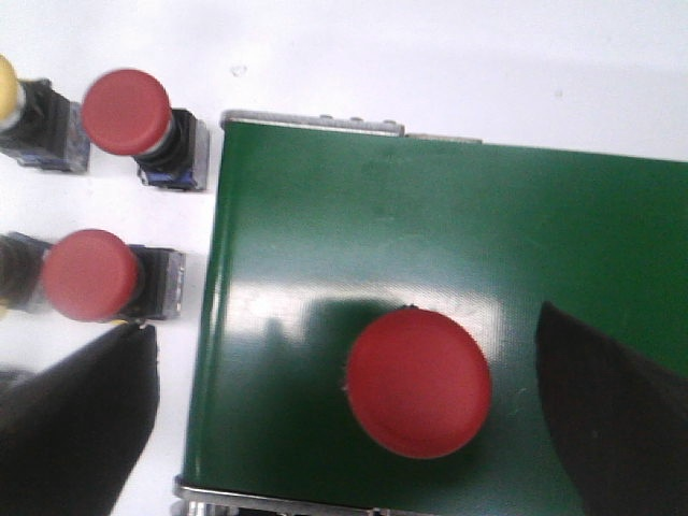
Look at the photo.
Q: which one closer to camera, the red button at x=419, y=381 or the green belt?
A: The red button.
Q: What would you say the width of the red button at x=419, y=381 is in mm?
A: 36 millimeters.
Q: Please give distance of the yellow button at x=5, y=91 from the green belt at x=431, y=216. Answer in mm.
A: 191 millimeters.
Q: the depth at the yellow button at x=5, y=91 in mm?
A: 229 millimeters.
